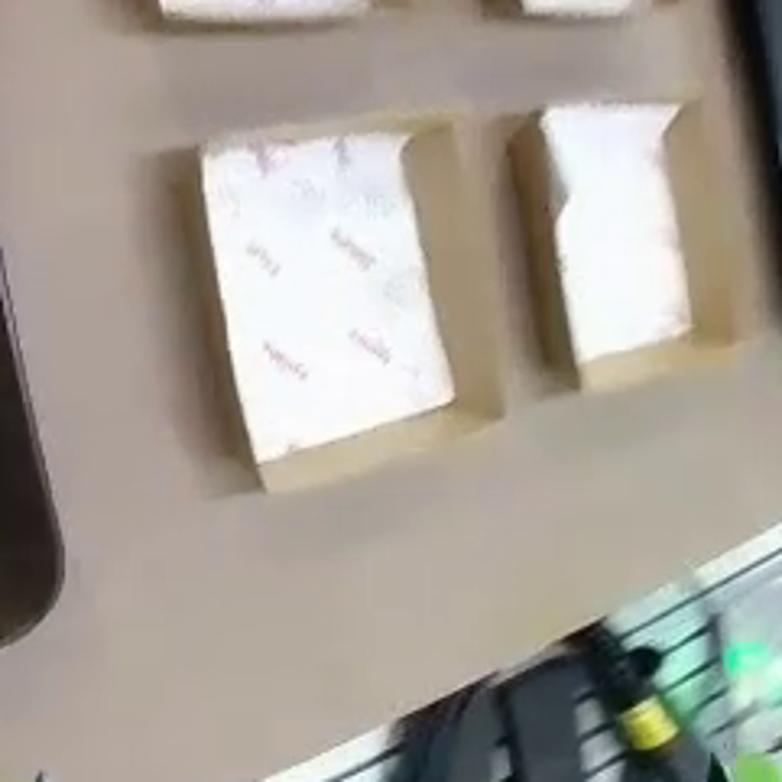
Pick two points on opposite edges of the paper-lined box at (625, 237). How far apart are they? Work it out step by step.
True span ≈ 14.8 cm
Opposite edges: (604, 101), (648, 377)
Apparent span = sqrt((648 - 604)^2 + (377 - 101)^2) = 279 px
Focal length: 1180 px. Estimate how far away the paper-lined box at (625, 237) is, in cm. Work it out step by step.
Depth = focal length * true span / apparent span = 1180 * 14.8 / 279 = 62.6 cm
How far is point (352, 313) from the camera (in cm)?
51.5
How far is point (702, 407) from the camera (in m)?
0.661
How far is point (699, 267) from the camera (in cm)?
66.1
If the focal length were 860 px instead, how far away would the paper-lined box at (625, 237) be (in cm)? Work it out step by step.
Depth = focal length * true span / apparent span = 860 * 14.8 / 279 = 45.6 cm
